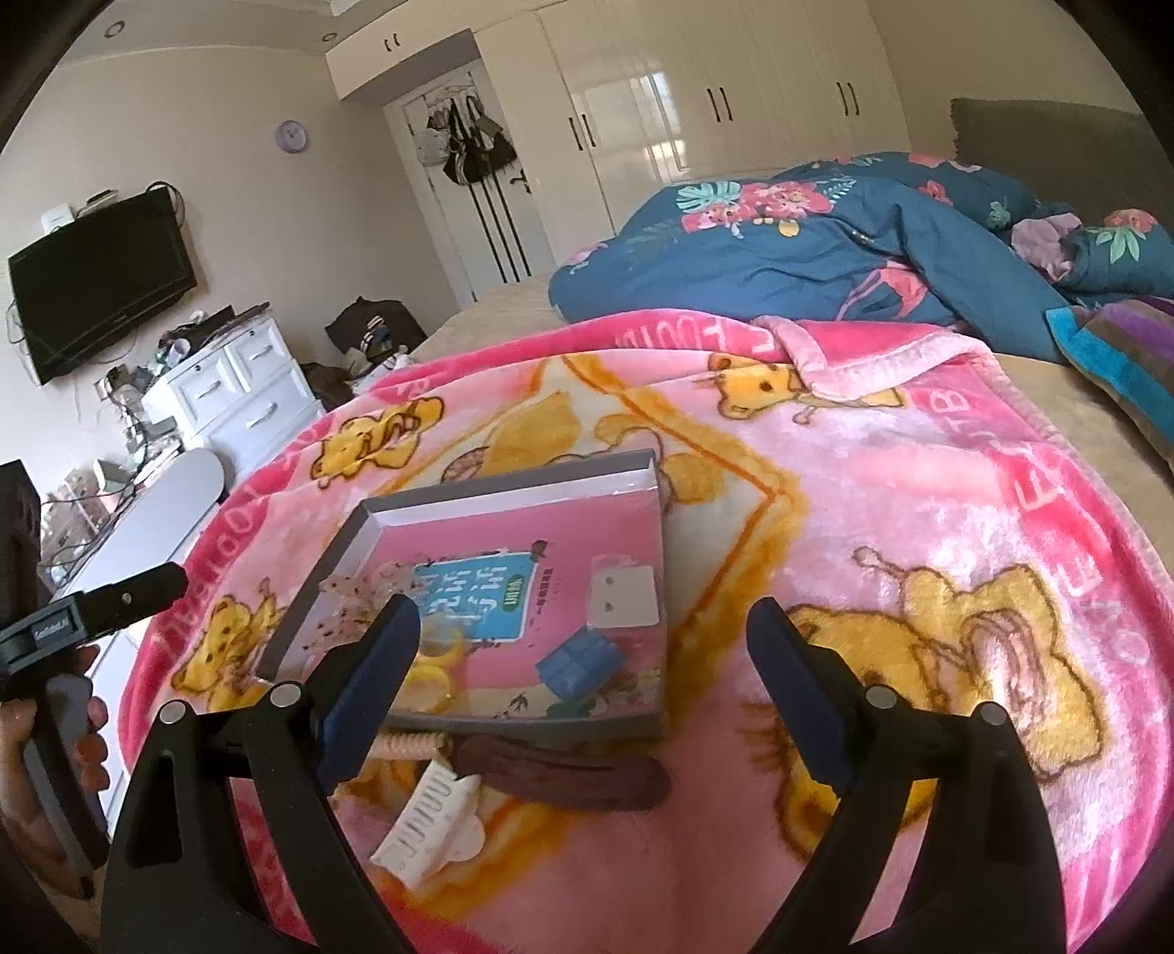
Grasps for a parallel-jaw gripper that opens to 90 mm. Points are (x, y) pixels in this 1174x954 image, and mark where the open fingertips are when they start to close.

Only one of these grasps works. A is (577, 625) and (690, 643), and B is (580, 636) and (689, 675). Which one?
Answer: A

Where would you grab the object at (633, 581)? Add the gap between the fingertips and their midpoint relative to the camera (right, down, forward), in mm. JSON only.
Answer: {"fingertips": [[577, 618], [691, 647]], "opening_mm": 78, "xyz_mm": [29, 90, 260]}

